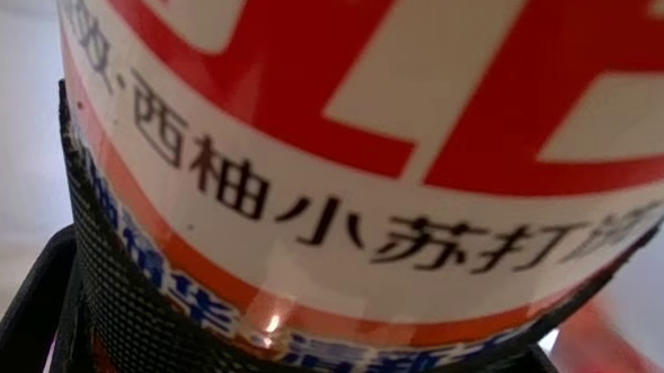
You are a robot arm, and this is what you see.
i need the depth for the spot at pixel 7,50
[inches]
15.7 inches

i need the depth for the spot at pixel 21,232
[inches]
20.6 inches

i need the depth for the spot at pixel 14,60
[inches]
15.9 inches

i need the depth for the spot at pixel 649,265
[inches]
29.9 inches

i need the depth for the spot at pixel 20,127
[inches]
17.6 inches

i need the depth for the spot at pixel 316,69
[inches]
2.0 inches

